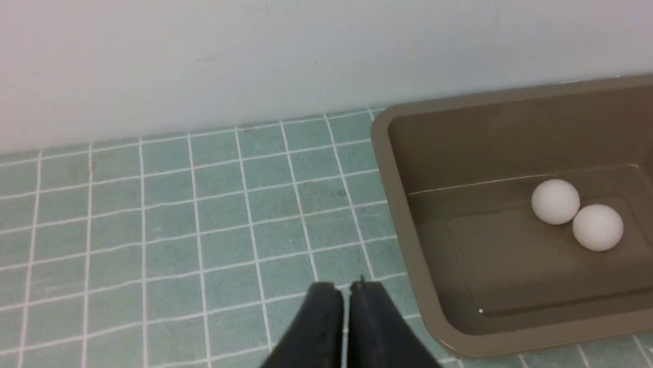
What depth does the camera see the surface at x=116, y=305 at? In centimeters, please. Approximately 50.4 centimeters
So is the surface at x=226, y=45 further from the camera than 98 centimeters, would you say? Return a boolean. False
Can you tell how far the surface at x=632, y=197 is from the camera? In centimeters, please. Approximately 57.0 centimeters
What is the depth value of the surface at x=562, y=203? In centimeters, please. Approximately 53.2 centimeters
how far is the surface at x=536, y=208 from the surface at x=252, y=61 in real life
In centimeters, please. Approximately 29.8 centimeters
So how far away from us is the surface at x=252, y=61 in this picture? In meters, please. Approximately 0.580 meters
